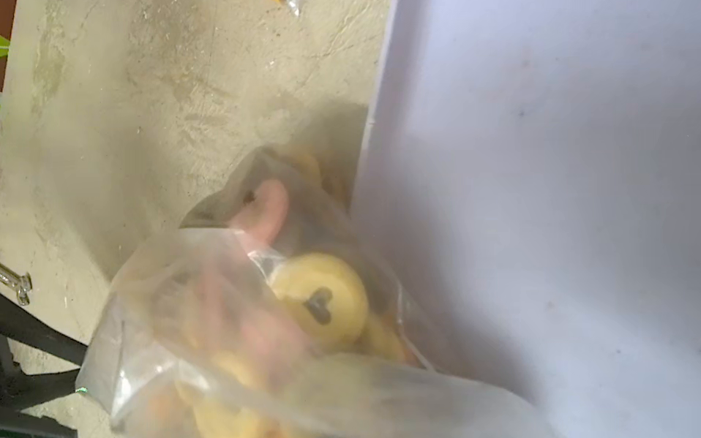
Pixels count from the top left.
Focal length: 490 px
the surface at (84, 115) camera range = 358 millimetres
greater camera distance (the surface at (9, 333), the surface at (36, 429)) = the surface at (9, 333)
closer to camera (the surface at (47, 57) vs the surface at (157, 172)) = the surface at (157, 172)
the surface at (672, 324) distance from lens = 141 millimetres
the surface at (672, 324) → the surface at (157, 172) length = 249 millimetres
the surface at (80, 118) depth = 363 millimetres
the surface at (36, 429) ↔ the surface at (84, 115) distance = 251 millimetres
